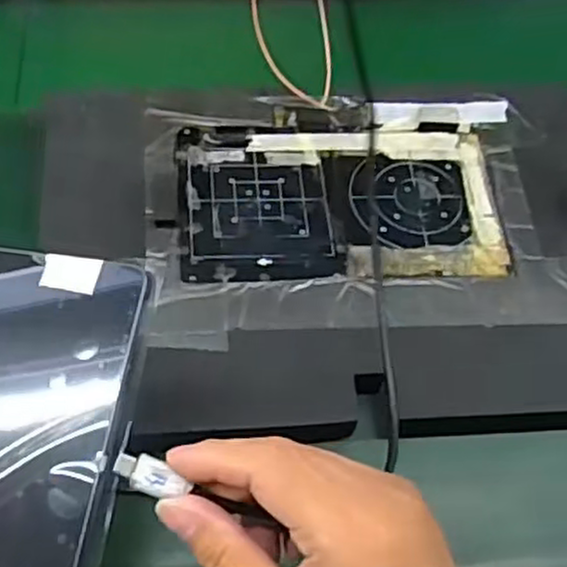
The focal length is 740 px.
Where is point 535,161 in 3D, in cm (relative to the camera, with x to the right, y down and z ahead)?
(17.4, -8.4, 52.5)

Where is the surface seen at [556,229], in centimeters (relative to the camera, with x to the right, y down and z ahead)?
(17.9, -3.5, 49.7)

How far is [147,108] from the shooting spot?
0.521 meters

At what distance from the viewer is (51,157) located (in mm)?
486

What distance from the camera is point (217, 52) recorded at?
81.8 centimetres

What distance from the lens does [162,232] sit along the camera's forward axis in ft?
1.528

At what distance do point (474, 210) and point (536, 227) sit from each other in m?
0.042

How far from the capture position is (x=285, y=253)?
467 mm

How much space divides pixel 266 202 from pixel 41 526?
0.901 ft

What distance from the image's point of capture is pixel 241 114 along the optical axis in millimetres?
530

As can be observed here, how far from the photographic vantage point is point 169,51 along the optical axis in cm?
81.5

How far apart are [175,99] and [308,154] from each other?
0.353 ft

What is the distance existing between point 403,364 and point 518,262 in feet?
0.348

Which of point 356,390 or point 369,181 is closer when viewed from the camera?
point 356,390

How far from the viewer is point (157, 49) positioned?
81.3 cm

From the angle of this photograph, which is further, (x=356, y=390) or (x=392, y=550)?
(x=356, y=390)

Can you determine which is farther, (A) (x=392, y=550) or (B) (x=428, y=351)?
(B) (x=428, y=351)

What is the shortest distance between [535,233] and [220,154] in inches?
8.46

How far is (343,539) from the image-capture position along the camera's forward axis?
239 millimetres

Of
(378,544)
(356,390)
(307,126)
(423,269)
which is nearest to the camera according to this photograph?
(378,544)

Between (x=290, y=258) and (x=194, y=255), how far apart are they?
0.060 metres

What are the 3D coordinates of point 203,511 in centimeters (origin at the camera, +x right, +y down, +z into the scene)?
(-3.0, 8.5, 26.9)

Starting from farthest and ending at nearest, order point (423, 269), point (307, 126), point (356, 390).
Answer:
point (307, 126), point (423, 269), point (356, 390)
